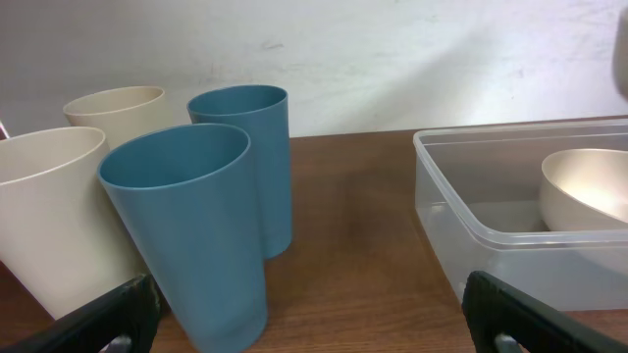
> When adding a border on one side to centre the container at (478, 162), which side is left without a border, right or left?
left
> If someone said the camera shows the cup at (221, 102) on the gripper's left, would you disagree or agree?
agree
